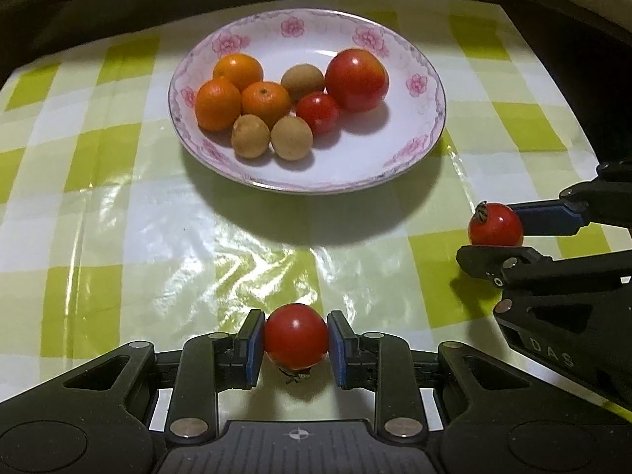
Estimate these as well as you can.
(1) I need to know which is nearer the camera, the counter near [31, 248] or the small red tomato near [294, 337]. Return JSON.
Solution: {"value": "small red tomato"}
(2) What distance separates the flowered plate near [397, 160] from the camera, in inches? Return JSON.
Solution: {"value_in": 7.9}
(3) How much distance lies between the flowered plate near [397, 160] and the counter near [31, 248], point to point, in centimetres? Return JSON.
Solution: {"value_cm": 23.8}
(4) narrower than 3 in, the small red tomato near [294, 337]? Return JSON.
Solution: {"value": true}
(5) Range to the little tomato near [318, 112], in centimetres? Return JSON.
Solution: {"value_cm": 21.2}
